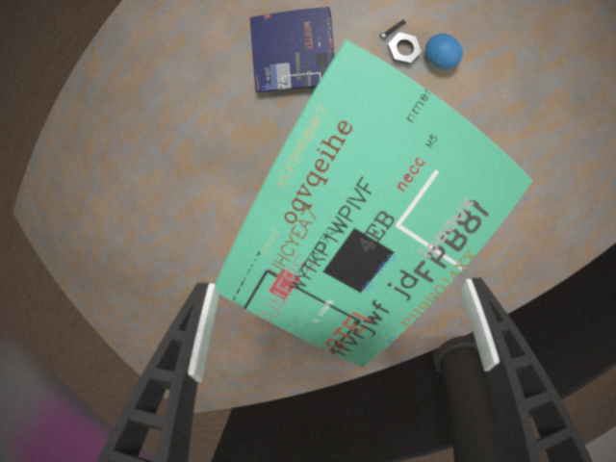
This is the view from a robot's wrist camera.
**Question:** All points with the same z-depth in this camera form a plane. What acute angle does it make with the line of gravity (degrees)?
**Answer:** about 64°

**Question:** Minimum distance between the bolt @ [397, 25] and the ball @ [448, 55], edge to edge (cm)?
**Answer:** about 3.3 cm

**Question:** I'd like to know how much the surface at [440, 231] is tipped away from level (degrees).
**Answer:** about 0°

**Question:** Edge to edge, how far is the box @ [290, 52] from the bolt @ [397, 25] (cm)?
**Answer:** about 5.3 cm

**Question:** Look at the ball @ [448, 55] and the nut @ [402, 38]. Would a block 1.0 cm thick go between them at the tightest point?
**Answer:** nope

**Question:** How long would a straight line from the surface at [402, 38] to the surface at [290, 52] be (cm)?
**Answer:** about 12.6 cm

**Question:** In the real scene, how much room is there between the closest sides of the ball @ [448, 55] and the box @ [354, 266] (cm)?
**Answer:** about 6.8 cm

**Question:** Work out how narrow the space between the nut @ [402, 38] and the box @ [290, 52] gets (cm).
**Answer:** about 6.2 cm

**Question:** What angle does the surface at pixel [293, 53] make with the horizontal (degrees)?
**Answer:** about 0°

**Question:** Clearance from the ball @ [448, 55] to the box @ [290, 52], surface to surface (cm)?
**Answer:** about 10.2 cm

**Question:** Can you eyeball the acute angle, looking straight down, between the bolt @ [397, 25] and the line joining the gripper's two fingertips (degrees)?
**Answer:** about 40°

